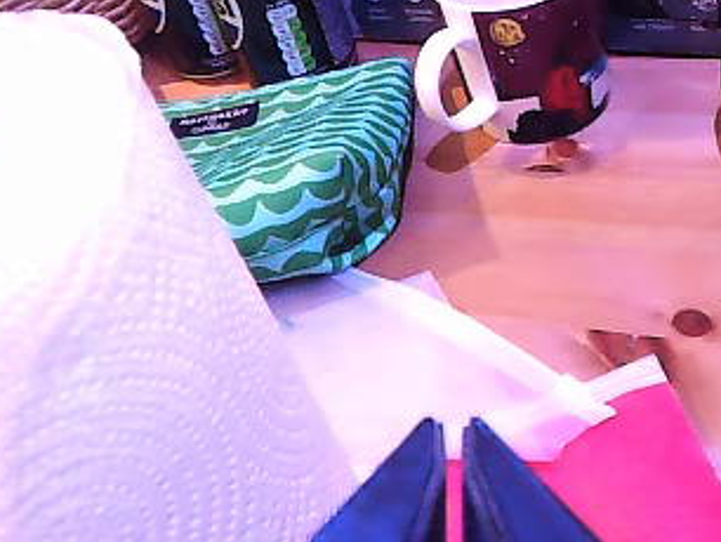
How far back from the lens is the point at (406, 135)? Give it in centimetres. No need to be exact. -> It's 50 cm away.
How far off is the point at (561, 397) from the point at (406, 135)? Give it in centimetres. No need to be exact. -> Best guess: 18 cm.
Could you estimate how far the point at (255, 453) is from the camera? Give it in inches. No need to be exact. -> 9 in, roughly.
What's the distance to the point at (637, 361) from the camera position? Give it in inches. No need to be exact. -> It's about 15 in away.
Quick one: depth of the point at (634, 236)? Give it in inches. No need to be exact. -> 17 in.
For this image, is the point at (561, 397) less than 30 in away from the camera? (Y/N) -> Y
